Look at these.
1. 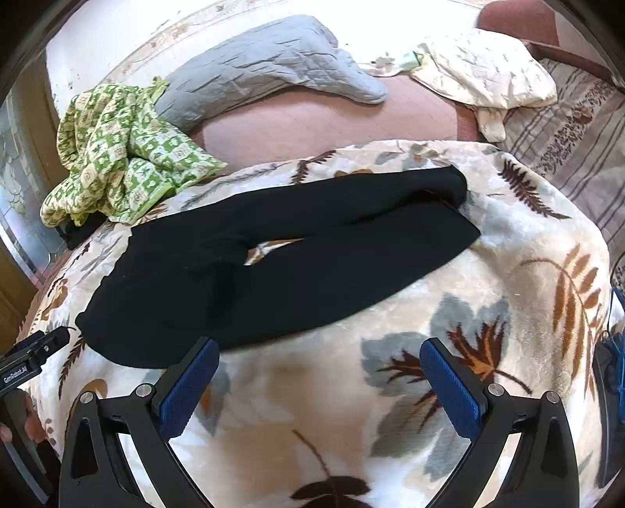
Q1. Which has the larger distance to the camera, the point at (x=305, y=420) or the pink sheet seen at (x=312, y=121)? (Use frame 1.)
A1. pink sheet seen at (x=312, y=121)

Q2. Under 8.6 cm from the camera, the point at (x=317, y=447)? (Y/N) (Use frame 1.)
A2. N

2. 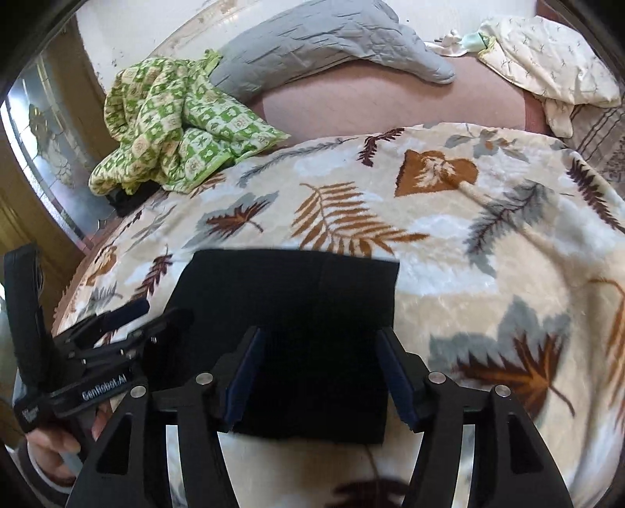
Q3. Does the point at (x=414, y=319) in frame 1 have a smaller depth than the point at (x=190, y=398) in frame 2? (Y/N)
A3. N

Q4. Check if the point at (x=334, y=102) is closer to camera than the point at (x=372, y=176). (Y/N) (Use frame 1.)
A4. N

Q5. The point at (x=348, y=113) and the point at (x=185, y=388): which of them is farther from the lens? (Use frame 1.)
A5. point at (x=348, y=113)

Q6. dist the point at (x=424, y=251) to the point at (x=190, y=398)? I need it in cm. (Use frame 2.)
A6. 21.8

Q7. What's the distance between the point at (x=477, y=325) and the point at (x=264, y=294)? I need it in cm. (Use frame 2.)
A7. 17.0

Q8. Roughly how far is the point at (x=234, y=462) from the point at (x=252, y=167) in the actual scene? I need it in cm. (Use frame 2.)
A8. 47.6

